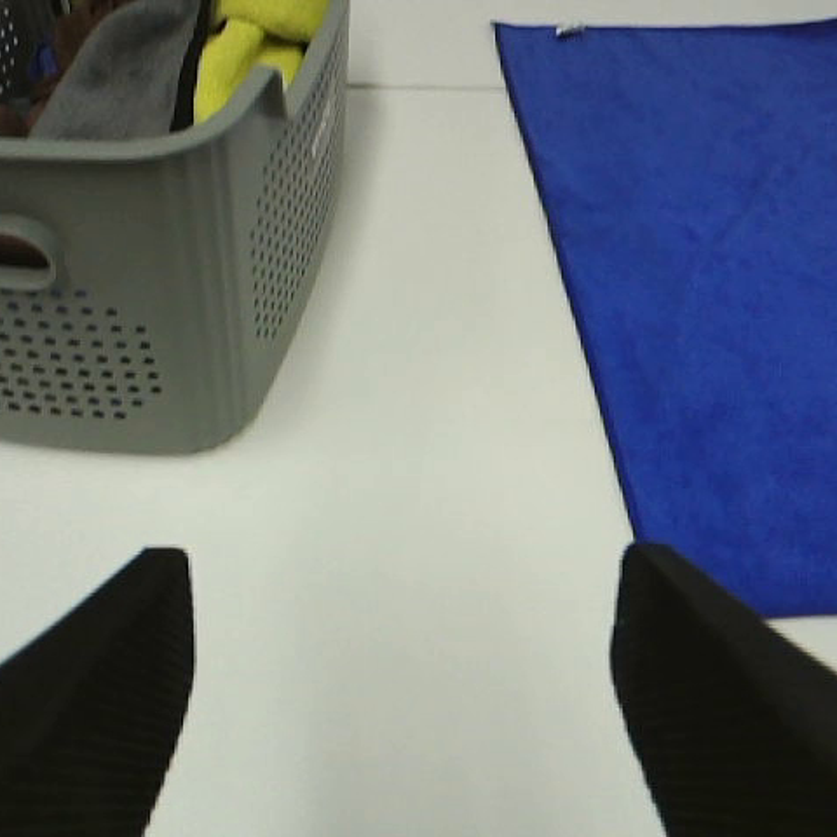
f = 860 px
[request] Need to align with the grey cloth at (x=117, y=95): what's my horizontal and vertical correction?
A. 15.0 centimetres to the right; 5.0 centimetres up
B. 15.0 centimetres to the left; 5.0 centimetres up
C. 15.0 centimetres to the left; 5.0 centimetres down
D. 15.0 centimetres to the right; 5.0 centimetres down
[reply] B.
[request] What advance is still needed to bring the fingertips level with the grey cloth at (x=117, y=95)?
A. 25.8 centimetres
B. 39.7 centimetres
[reply] B.
